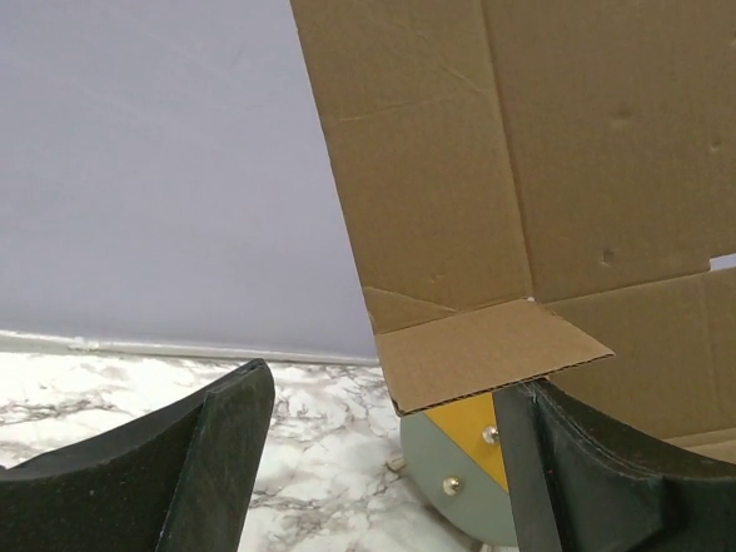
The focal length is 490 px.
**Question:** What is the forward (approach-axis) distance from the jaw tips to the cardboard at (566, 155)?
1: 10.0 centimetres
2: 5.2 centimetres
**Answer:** 2

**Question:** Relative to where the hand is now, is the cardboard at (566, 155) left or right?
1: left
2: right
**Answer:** 2

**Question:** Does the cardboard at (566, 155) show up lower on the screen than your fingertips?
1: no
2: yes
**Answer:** 1

